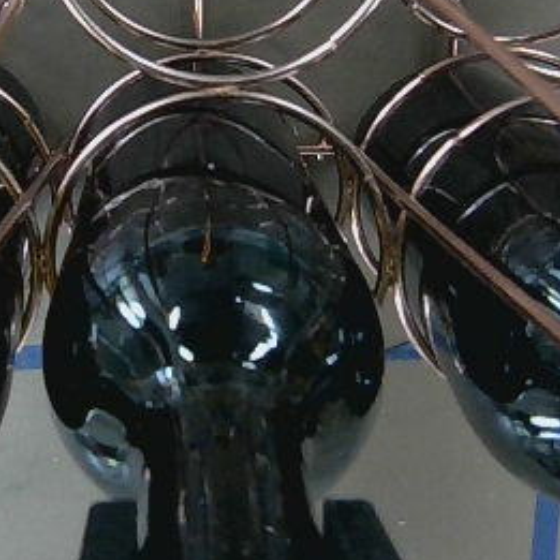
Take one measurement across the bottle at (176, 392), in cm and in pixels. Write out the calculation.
Actual span ≈ 6.2 cm
Endpoints: (45, 361), (356, 435)
Span in pixels = √((356 − 45)² + (435 − 361)²) = 320 px
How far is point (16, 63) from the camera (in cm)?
34.7
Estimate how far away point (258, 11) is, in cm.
34.3
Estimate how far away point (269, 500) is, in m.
0.14
